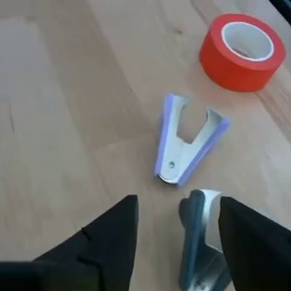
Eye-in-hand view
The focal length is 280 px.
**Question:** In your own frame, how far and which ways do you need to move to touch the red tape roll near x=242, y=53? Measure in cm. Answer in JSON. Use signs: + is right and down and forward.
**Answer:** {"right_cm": 6.2, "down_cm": -5.8, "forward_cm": 14.3}

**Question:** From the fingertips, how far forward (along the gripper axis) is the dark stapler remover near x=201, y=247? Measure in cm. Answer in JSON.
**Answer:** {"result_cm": 1.4}

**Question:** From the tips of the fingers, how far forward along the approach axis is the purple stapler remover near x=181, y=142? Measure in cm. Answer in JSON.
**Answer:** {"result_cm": 7.2}

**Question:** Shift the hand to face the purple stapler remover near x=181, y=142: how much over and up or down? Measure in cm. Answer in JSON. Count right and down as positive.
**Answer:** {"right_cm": 0.8, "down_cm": -0.5}

